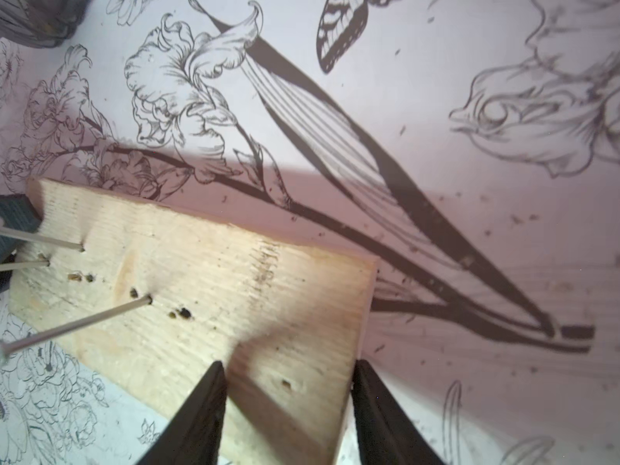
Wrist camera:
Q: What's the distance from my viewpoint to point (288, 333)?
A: 8.6 cm
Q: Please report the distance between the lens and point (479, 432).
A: 10.7 cm
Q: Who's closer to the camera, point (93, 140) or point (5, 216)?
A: point (5, 216)
